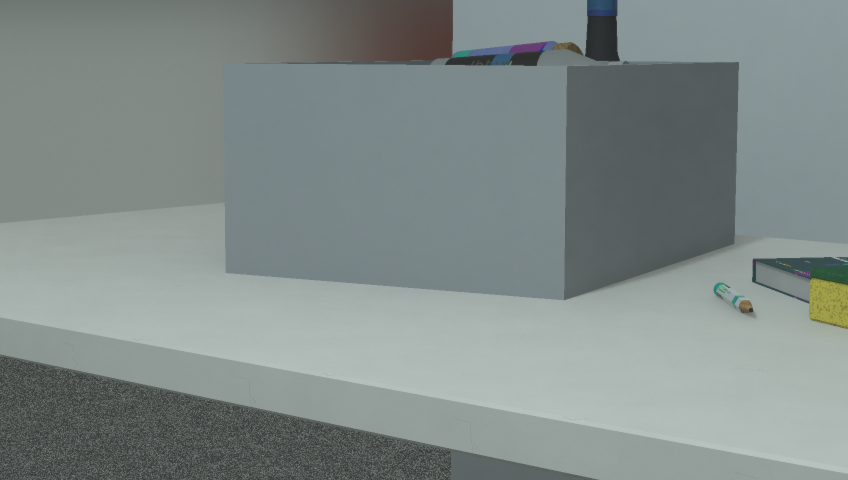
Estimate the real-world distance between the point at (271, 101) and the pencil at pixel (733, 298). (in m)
0.40 m
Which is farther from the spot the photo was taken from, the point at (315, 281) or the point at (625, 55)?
the point at (625, 55)
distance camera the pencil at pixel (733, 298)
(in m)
1.18 m
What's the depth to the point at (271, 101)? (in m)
1.32 m
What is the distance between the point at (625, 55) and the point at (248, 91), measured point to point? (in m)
0.86 m
